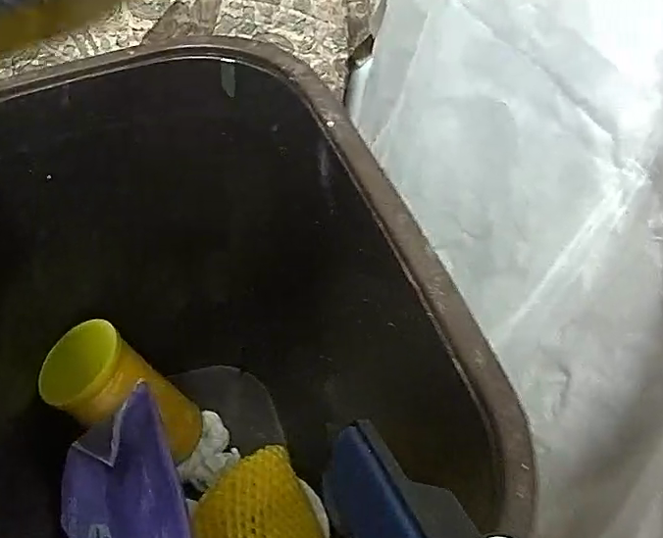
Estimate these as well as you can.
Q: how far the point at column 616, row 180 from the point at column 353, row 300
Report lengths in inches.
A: roughly 5.1 inches
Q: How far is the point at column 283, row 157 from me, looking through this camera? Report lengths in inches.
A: roughly 11.9 inches
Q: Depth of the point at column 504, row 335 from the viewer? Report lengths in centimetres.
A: roughly 31.7 centimetres
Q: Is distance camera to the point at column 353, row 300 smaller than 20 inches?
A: yes
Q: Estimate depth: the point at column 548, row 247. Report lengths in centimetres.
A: roughly 28.0 centimetres
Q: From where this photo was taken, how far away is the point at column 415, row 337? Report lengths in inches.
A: roughly 8.6 inches
